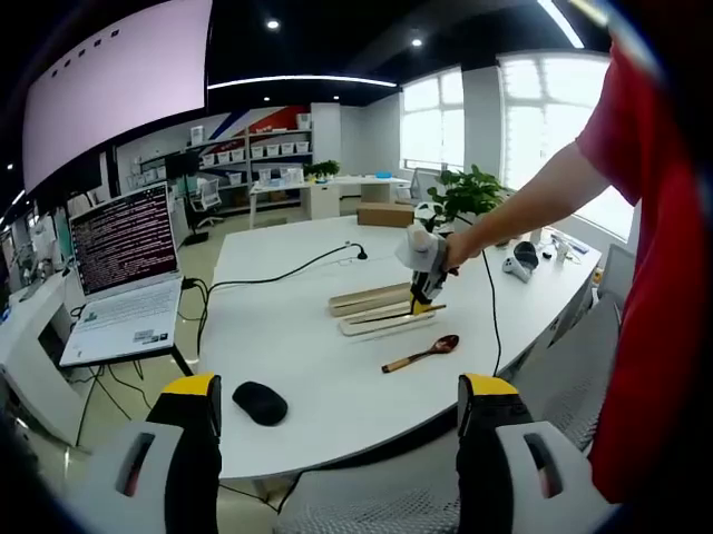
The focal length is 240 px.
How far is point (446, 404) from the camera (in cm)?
33.2
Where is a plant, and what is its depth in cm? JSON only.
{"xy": [474, 191], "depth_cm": 102.0}
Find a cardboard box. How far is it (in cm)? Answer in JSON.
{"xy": [372, 214], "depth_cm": 115.3}
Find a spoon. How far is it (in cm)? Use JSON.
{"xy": [447, 344], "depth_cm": 44.8}
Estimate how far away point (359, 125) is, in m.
4.801
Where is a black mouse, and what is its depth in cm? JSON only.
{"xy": [261, 403], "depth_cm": 32.2}
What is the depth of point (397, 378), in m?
0.394
